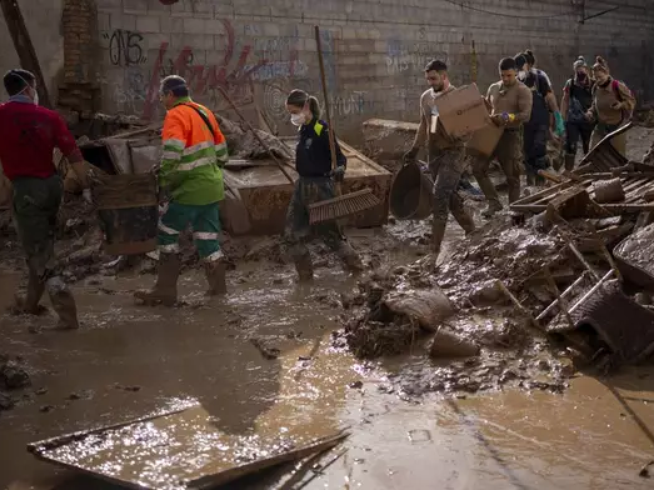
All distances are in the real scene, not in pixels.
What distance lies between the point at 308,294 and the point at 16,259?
126 inches

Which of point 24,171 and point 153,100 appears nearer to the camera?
point 24,171

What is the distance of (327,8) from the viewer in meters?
14.0

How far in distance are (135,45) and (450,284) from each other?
6501mm

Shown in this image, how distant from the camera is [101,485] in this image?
11.8ft

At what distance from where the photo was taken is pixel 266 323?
601 centimetres

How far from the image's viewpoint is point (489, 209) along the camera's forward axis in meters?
9.54

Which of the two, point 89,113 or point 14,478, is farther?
point 89,113

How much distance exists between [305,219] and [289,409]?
2.99 metres

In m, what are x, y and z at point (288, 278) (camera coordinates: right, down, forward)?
(-0.34, 0.29, 7.35)

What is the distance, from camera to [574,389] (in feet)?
14.7

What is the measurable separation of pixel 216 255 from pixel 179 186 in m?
0.64

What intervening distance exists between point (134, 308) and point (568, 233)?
3300mm

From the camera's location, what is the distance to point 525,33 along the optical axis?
1971cm

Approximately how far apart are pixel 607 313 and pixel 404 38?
1186 centimetres

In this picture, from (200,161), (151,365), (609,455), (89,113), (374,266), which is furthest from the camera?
(89,113)

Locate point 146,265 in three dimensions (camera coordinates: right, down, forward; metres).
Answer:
(-1.67, 0.19, 7.74)

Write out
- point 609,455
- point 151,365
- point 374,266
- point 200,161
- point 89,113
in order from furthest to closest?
point 89,113, point 374,266, point 200,161, point 151,365, point 609,455

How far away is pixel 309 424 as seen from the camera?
13.7 ft

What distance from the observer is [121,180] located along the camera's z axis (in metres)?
6.42

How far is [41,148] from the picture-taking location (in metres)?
5.63

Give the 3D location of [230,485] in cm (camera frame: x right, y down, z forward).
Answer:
(-41, 102, 354)

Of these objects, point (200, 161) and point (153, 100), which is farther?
point (153, 100)
